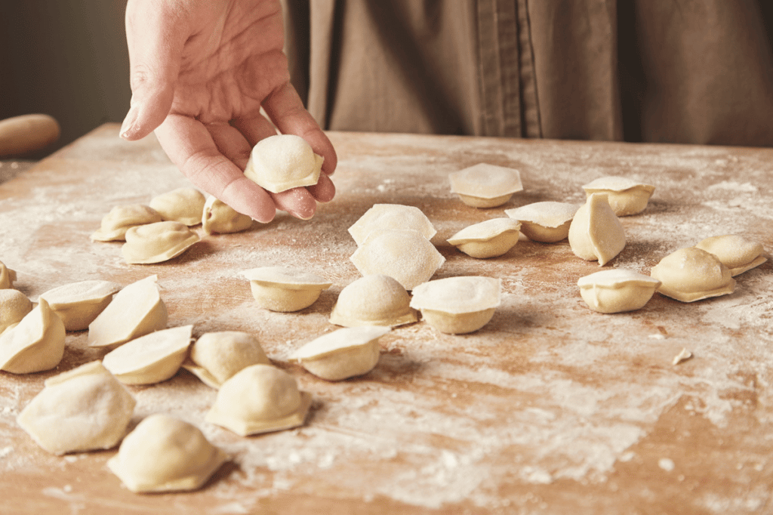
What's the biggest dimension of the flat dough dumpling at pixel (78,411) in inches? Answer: Maybe 1.6 inches.
